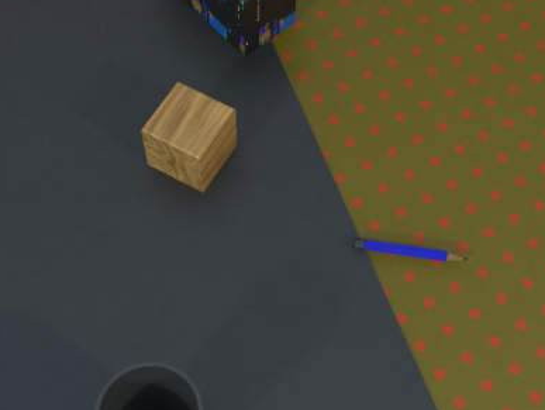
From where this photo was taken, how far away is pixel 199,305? 779 millimetres
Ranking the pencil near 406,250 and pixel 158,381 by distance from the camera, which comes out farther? the pencil near 406,250
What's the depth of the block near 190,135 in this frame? 790 millimetres
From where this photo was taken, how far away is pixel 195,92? 811 millimetres
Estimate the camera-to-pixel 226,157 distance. 840 millimetres
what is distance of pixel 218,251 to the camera 802 millimetres
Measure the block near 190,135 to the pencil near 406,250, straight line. 201 millimetres
